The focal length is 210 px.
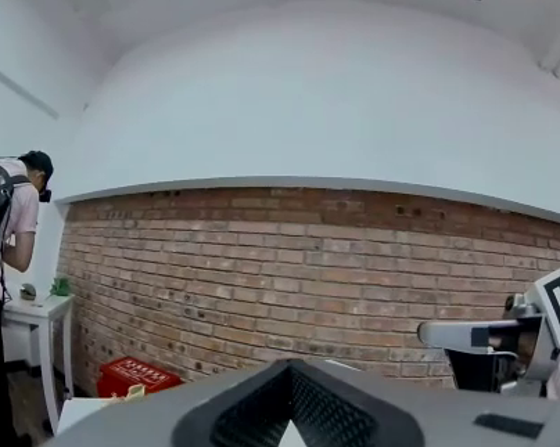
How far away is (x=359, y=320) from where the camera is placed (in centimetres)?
70.9

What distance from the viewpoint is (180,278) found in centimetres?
91.3

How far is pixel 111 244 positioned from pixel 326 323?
4.233 ft

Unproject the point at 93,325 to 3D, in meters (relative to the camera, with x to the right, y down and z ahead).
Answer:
(-1.169, 0.597, 0.951)

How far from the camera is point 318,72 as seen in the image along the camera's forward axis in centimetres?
94.2

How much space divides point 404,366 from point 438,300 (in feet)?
0.95

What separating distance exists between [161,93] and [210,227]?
1.00 metres

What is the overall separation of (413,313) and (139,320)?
1279 mm

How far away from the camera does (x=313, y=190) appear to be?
0.91 m

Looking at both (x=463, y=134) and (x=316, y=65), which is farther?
(x=316, y=65)

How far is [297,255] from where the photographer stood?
83.7 cm

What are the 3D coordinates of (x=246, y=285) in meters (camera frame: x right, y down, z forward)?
(-0.143, 0.259, 0.840)

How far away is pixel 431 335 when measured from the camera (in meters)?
0.17

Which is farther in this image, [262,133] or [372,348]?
[262,133]

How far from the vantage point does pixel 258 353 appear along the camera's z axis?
741mm

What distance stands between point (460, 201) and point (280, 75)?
1026 mm

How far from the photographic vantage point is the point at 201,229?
96.7 centimetres

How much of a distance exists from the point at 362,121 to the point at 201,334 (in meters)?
1.14

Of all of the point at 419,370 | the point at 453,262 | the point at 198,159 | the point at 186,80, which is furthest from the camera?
the point at 186,80

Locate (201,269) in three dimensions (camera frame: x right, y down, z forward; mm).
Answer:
(-358, 203, 905)

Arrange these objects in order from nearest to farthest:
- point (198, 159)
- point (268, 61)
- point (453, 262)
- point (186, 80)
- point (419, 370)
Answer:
1. point (419, 370)
2. point (453, 262)
3. point (198, 159)
4. point (268, 61)
5. point (186, 80)

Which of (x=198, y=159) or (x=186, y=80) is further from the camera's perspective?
(x=186, y=80)

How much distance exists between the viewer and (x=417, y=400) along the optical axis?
2.06 inches
